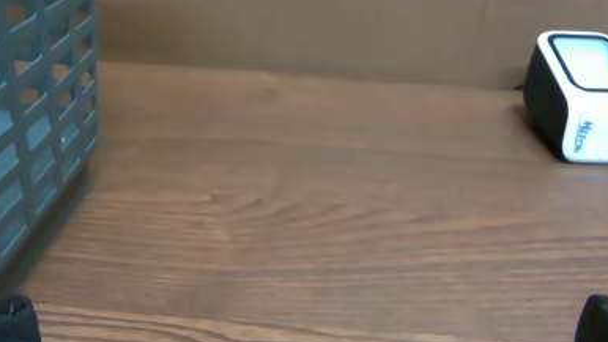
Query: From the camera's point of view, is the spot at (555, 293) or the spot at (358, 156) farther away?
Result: The spot at (358, 156).
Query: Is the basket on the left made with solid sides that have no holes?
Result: No, the sides of the basket have rows of holes in them.
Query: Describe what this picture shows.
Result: A wood-grain tabletop with part of a grey-blue perforated basket on the left, a small black and white device at the upper right, and dark gripper tips at the two lower corners.
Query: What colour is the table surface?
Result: The table surface is brown.
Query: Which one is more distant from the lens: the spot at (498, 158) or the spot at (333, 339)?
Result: The spot at (498, 158).
